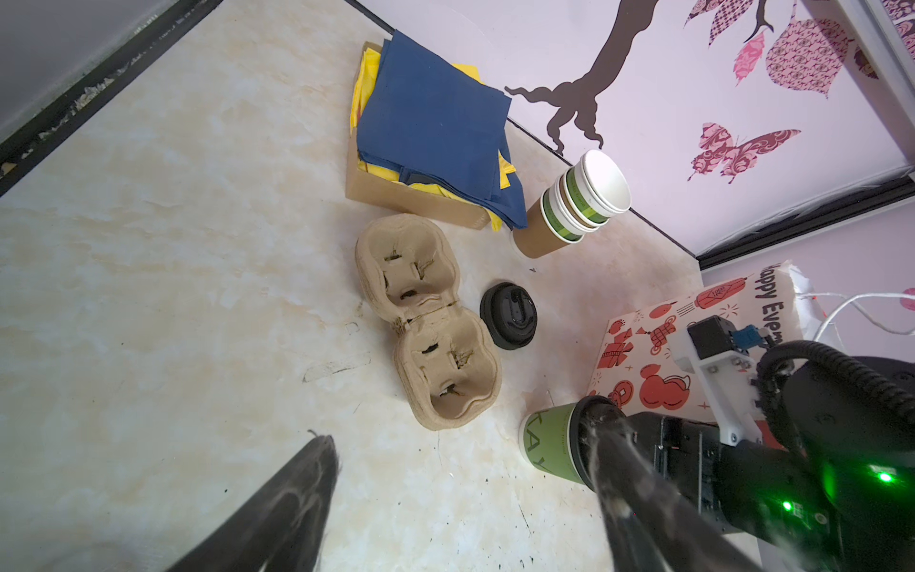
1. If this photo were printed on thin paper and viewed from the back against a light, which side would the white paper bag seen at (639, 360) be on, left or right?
left
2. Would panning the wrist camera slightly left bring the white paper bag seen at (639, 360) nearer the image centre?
no
